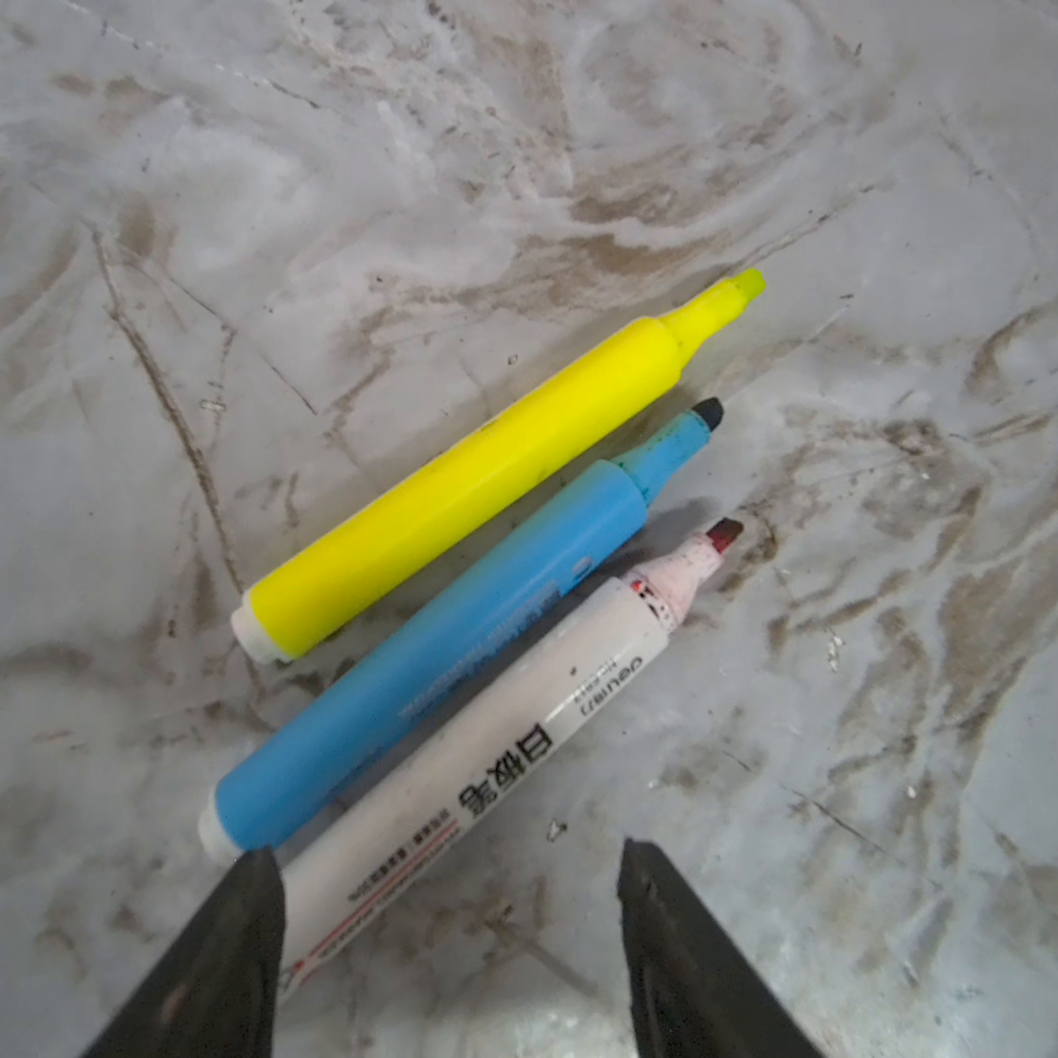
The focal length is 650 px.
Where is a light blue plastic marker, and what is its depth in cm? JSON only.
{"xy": [343, 733], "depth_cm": 11.5}
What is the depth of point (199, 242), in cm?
14.4
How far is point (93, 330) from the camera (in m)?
0.142
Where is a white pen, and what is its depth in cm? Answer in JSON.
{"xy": [356, 868], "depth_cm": 10.9}
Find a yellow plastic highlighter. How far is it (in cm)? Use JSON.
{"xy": [298, 604], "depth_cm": 11.9}
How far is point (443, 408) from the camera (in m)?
0.137
